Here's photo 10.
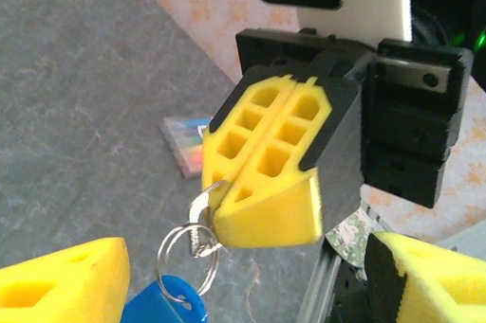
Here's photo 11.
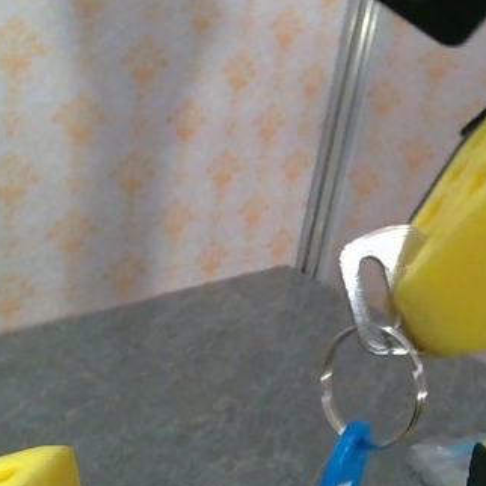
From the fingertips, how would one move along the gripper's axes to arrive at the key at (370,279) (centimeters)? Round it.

2 centimeters right, 2 centimeters up and 3 centimeters forward, relative to the hand.

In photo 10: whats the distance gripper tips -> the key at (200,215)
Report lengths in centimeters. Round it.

It measures 3 centimeters.

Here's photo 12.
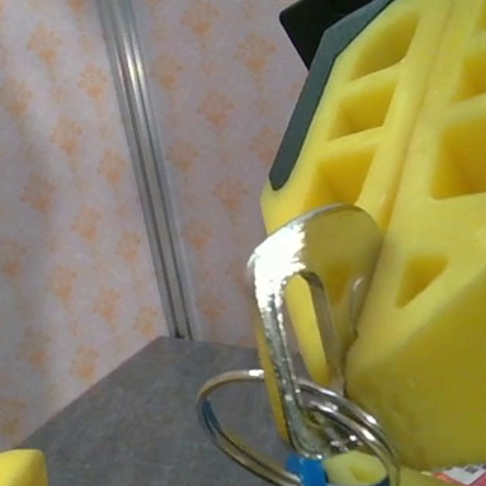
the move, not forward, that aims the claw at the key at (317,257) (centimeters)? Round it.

Just 2 centimeters right and 4 centimeters up.

